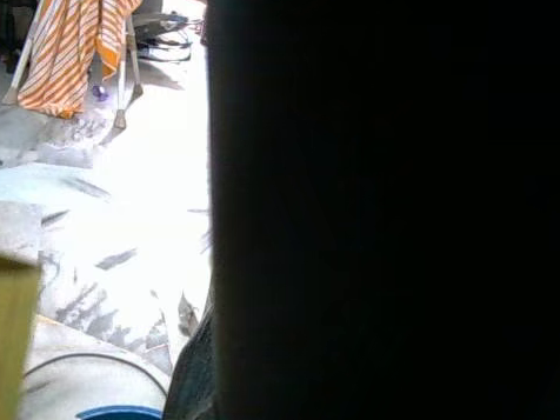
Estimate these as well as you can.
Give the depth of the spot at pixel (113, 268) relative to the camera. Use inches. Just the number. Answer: 52.9
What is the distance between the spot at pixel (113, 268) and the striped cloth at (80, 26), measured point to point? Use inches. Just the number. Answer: 52.6
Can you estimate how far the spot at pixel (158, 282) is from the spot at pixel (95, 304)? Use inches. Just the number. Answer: 7.5
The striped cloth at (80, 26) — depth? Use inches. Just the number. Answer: 84.0
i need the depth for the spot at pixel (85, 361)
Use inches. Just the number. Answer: 41.0
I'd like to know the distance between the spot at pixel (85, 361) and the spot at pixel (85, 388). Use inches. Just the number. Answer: 2.9
